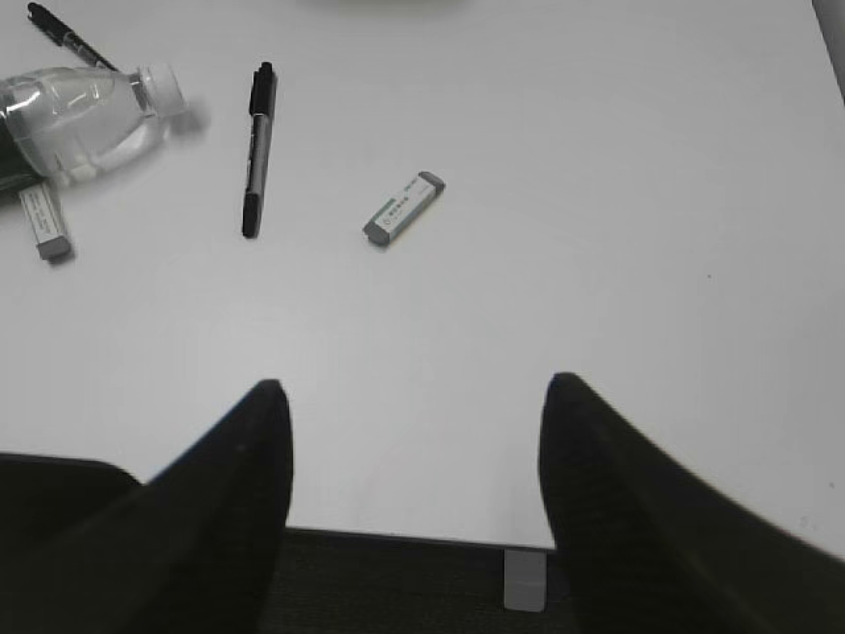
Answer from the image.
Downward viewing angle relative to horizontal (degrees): 64 deg
